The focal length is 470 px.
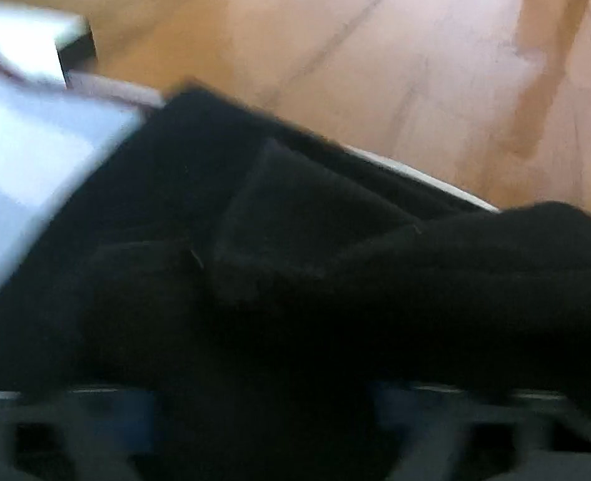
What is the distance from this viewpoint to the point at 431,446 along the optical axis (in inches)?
2.99

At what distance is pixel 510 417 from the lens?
0.085 meters

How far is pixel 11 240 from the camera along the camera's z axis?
247 millimetres

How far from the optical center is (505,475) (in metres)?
0.062

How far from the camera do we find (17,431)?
7.5 centimetres
